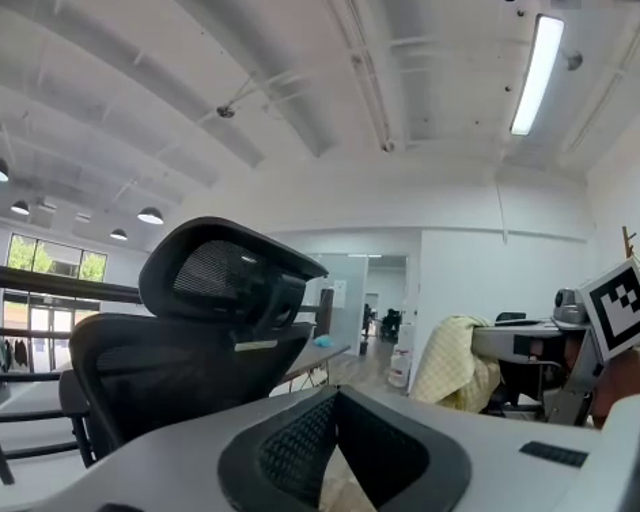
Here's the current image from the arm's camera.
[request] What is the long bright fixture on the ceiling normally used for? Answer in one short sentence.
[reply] It is used to light up the room.
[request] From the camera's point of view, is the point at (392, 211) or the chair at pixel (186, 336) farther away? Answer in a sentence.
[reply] Of the chair at pixel (186, 336) and the point at (392, 211), the one sitting further away is the point at (392, 211).
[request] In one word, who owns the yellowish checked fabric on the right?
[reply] Unknown
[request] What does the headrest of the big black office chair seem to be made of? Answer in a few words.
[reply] Black mesh and plastic.
